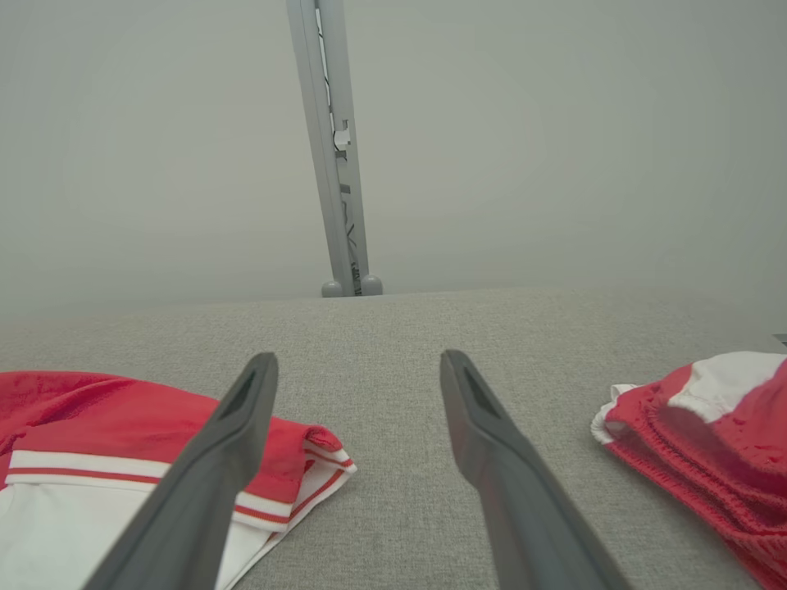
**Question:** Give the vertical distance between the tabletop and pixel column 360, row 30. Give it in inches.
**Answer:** 10 inches

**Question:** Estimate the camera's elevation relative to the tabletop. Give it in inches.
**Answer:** 8 inches

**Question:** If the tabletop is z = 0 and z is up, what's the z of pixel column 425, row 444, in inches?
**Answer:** 0 inches

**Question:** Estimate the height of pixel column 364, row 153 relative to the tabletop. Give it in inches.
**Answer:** 4 inches

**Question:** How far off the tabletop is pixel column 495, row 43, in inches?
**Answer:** 9 inches

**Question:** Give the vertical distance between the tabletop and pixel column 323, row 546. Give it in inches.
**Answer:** 0 inches

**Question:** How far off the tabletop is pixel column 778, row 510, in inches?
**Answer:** 1 inch

